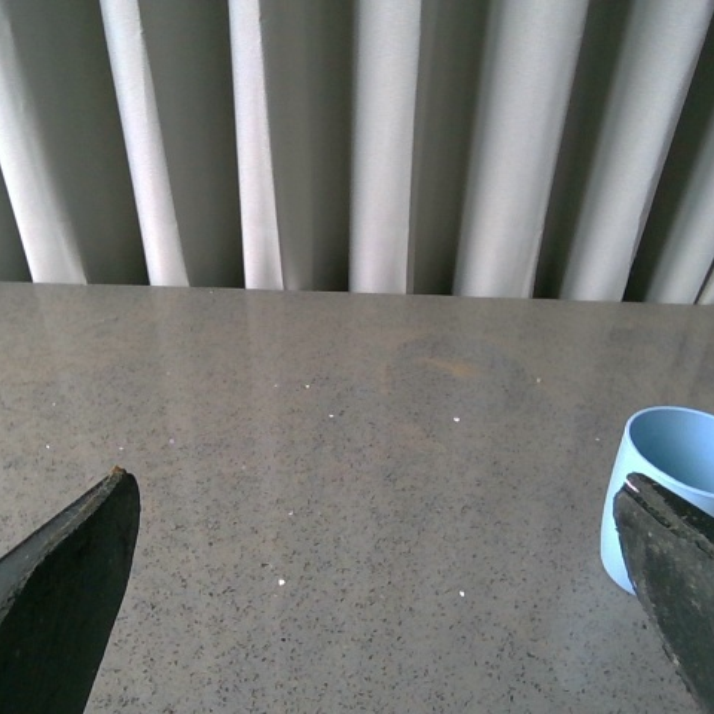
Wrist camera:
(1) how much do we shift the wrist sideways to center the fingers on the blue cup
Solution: Right by 223 millimeters.
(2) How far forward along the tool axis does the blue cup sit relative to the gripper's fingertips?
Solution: 209 millimeters.
